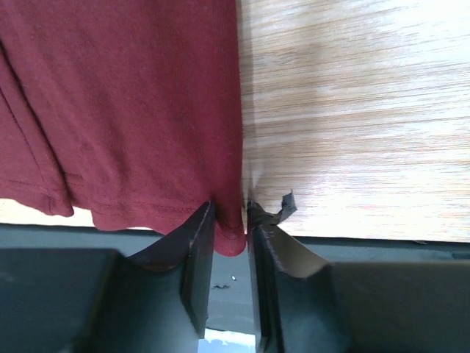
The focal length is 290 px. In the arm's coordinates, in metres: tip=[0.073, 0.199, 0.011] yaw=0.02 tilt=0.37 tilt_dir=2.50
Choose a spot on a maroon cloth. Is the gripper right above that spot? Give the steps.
Maroon cloth: at (121, 110)
Spot straight below the gripper: (231, 208)
Gap right in the image ≈ -0.056 m
Gap up in the image ≈ 0.046 m
Image right, in the arm's axes = (cos(yaw), sin(yaw)) = (cos(0.02), sin(0.02)) = (1.000, 0.020)
Image up, in the arm's axes = (-sin(yaw), cos(yaw)) = (-0.020, 1.000)
Move = gap right × image right + gap up × image up = -0.056 × (1.000, 0.020) + 0.046 × (-0.020, 1.000) = (-0.057, 0.045) m
Target = tip + move = (0.073, 0.199) + (-0.057, 0.045) = (0.016, 0.244) m
Length of the move = √((-0.057)² + 0.045²) = 0.073 m
Lined up (within 0.02 m)? 0.073 ≥ 0.02, so no
